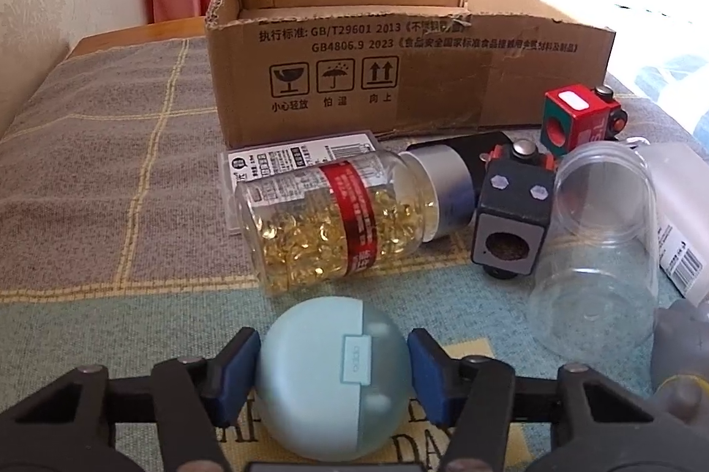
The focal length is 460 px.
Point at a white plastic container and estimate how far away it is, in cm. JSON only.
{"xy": [708, 217], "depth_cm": 16.6}
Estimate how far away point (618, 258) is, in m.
0.144
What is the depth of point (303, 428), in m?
0.116
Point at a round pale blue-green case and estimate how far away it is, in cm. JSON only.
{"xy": [316, 383], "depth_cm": 12.0}
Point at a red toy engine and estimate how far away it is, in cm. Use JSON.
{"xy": [579, 120], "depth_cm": 21.2}
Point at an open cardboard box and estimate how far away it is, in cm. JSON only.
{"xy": [401, 65], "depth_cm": 23.2}
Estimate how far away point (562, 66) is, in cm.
24.6
